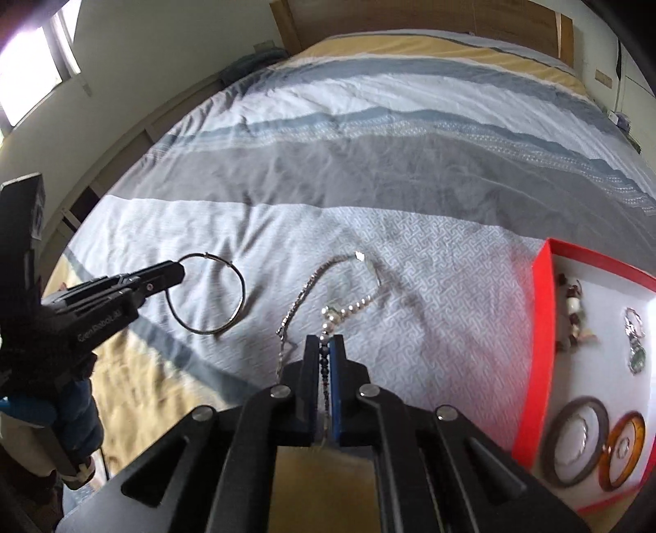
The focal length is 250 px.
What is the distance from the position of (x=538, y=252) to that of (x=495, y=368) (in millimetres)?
118

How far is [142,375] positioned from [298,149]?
35.9 cm

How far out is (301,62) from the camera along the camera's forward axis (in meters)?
0.852

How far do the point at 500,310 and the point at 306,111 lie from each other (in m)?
0.493

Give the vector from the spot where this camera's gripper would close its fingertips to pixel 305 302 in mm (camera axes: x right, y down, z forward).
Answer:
(-16, -16, 68)

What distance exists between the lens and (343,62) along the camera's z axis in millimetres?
728

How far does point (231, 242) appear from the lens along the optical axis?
0.259 m

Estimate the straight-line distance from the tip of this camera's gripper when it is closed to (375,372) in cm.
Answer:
5.0

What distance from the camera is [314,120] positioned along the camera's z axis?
40.1 centimetres

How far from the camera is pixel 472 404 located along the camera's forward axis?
0.415ft

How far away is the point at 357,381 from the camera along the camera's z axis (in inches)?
3.41

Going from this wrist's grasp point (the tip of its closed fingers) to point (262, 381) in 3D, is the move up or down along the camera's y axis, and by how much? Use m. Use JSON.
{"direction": "down", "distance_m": 0.042}

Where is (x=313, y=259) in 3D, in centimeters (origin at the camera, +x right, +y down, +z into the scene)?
(-1.0, -1.4, 21.8)

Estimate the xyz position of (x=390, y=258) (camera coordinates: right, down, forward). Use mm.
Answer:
(54, -14, 201)

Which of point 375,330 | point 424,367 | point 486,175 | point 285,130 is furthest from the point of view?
point 285,130

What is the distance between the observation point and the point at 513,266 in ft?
0.547

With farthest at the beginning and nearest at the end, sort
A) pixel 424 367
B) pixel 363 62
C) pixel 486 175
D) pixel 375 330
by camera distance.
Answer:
pixel 363 62, pixel 486 175, pixel 375 330, pixel 424 367

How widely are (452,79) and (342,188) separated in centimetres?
56.9

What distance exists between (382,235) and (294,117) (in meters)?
0.373

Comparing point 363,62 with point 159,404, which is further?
point 363,62

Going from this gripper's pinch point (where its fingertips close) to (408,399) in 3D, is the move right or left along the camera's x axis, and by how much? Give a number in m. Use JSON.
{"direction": "right", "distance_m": 0.052}

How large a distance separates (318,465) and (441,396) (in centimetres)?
9.2

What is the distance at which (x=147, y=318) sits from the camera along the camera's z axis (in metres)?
0.229

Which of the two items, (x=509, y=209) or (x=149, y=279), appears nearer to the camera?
(x=149, y=279)

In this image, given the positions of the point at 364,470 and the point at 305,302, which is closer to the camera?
the point at 364,470

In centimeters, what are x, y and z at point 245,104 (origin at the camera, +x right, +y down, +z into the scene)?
(-24.2, -52.6, 61.4)

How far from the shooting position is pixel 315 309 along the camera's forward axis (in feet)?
0.629
